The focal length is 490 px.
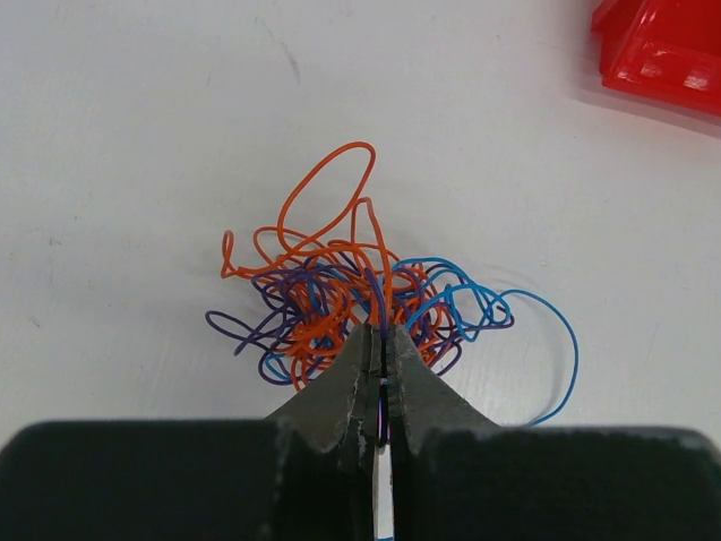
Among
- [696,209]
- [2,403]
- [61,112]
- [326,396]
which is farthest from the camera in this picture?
[696,209]

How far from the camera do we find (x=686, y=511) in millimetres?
29

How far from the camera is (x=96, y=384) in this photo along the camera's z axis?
0.240 m

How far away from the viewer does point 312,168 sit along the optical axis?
0.883ft

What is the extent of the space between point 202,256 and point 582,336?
209 millimetres

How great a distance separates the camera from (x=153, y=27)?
0.276 m

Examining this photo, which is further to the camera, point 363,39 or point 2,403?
point 363,39

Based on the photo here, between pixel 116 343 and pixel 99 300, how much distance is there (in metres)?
0.023

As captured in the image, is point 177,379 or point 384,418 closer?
point 384,418

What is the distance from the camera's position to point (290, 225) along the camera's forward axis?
261 mm

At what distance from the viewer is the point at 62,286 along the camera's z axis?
0.247m

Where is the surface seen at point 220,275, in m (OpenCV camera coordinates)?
(-0.071, 0.003, 0.254)

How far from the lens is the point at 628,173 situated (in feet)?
0.940

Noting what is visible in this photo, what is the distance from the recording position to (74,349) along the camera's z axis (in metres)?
0.242

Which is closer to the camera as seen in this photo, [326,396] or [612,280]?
[326,396]

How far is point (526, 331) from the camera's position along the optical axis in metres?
0.263

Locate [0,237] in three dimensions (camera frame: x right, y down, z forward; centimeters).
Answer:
(-17.5, -1.6, 24.9)

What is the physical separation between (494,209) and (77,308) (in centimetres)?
22.1

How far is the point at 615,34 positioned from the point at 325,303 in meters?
0.226

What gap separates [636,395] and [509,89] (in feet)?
0.626

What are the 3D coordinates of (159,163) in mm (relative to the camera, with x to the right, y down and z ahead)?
(-104, -56, 262)

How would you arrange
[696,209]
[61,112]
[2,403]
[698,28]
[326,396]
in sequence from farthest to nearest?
[698,28]
[696,209]
[61,112]
[2,403]
[326,396]
